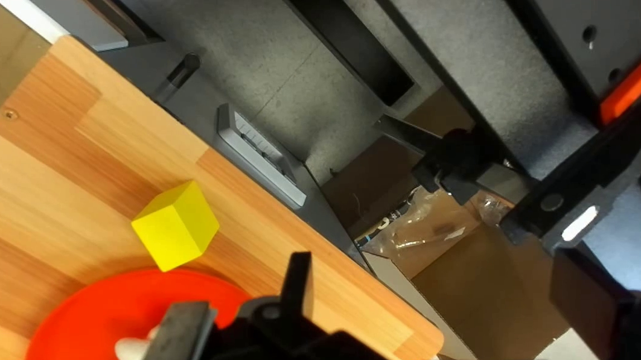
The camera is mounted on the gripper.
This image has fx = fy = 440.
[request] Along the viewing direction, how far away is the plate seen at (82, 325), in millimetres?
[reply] 327 millimetres
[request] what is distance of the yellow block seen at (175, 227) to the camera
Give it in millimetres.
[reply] 286 millimetres
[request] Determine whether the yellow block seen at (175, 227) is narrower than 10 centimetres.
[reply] yes
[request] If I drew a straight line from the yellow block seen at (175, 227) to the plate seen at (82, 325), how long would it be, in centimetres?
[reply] 12.0 centimetres
